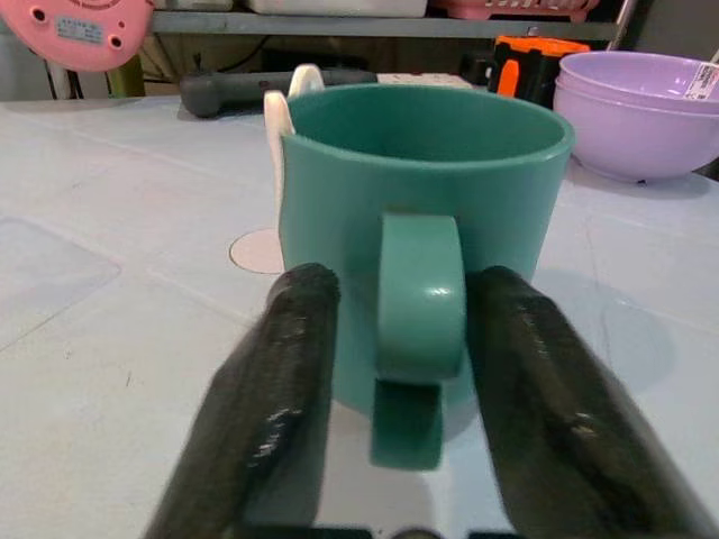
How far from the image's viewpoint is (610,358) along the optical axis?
0.191m

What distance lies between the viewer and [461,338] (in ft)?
0.259

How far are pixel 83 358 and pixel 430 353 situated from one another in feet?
0.505

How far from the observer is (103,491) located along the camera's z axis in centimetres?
13.1

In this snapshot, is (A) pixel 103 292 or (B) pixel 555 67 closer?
(A) pixel 103 292

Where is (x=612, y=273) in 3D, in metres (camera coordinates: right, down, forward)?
(0.138, 0.006, 0.246)

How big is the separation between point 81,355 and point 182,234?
0.098 m

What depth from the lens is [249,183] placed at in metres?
0.322

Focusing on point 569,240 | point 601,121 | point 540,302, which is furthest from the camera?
point 601,121

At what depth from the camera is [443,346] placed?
7.8cm

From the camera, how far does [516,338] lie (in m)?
0.070

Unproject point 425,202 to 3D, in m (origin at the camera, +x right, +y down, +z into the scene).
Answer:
(0.014, -0.013, 0.099)

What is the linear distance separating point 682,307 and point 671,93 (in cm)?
26.2

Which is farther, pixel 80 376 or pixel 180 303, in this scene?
pixel 180 303

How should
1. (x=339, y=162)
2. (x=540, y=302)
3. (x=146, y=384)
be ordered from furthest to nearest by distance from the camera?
(x=146, y=384) > (x=339, y=162) > (x=540, y=302)

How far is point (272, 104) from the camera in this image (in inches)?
4.81

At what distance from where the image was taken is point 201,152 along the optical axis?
0.372m

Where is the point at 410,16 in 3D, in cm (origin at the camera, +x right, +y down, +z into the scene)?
(6.3, -30.1, 55.8)

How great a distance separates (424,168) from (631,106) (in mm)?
299

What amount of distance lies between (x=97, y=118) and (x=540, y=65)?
1.372ft

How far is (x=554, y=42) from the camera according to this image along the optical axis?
17.19 inches

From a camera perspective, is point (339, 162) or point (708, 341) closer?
point (339, 162)

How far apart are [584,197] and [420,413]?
29.8cm
